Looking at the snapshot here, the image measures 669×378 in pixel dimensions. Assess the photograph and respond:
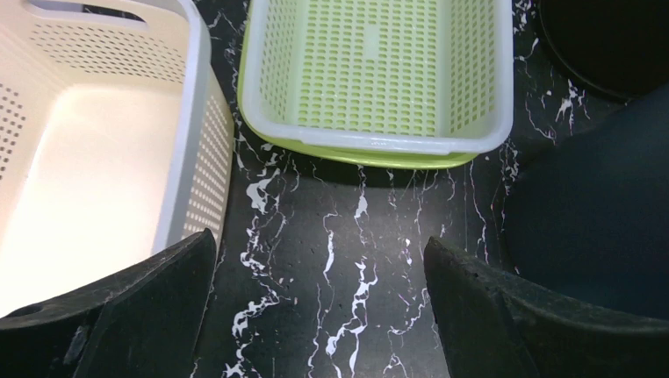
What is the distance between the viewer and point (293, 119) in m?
0.465

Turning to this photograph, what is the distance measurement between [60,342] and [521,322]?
8.5cm

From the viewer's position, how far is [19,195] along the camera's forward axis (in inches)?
16.97

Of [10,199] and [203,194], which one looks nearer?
[203,194]

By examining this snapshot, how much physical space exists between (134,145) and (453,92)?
15.50 inches

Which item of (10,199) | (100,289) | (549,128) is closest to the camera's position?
(100,289)

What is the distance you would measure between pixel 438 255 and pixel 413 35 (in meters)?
0.435

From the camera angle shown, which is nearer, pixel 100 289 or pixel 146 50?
pixel 100 289

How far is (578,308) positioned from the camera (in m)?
0.079

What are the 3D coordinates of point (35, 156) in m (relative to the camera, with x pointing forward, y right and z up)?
(0.444, -0.363, 0.040)

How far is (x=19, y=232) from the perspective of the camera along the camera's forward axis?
426 millimetres

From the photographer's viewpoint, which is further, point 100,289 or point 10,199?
point 10,199

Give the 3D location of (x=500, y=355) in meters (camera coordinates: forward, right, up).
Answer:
(0.085, 0.037, -0.037)

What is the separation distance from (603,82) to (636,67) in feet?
0.130

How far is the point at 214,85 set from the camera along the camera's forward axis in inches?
14.39

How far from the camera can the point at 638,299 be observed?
0.283 m

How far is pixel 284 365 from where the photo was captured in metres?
0.416

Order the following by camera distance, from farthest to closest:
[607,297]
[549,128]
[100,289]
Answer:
[549,128] → [607,297] → [100,289]

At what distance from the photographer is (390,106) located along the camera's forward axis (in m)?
0.477

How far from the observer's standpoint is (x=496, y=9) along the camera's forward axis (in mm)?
402

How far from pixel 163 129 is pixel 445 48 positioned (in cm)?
37.0

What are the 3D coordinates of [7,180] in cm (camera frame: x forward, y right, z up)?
(41.5, -37.2, 1.0)
